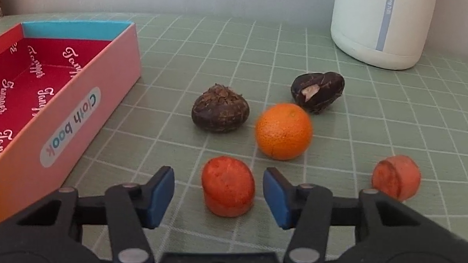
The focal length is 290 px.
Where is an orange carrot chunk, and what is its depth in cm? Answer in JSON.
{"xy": [228, 186], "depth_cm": 14.8}
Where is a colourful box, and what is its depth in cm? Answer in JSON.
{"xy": [90, 113], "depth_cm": 19.3}
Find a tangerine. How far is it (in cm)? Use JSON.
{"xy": [283, 130], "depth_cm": 17.2}
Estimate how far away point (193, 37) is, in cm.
34.4
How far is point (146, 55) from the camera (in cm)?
31.1
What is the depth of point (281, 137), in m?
0.172
